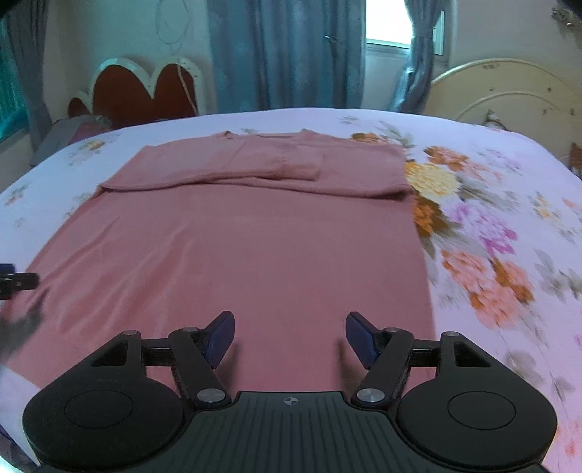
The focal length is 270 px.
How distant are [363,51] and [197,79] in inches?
38.70

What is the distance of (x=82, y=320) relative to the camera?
0.657ft

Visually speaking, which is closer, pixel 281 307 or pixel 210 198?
pixel 281 307

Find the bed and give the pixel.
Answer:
(509, 218)

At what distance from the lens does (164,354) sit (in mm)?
81

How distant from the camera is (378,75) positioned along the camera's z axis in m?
1.219

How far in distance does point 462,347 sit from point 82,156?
2.982 feet

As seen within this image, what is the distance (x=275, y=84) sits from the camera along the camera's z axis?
50.91 inches

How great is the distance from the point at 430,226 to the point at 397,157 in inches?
7.36

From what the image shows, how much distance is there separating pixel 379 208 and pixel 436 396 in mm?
284

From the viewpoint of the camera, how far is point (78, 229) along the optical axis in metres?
0.314

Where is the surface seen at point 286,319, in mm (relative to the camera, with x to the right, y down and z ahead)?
(-4, 53, 206)

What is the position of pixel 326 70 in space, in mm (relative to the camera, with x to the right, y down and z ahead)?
(187, -948, 1185)

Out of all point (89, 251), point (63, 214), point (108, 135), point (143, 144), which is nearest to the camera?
point (89, 251)

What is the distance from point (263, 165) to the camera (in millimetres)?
405

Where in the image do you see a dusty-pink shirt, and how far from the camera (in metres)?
[236, 247], 0.270 metres

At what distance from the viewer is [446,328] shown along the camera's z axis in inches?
7.54

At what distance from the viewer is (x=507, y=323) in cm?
18.5

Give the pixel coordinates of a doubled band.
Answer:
(255, 167)

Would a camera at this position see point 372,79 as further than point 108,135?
Yes

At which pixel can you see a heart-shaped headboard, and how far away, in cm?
(146, 91), 140.3 cm
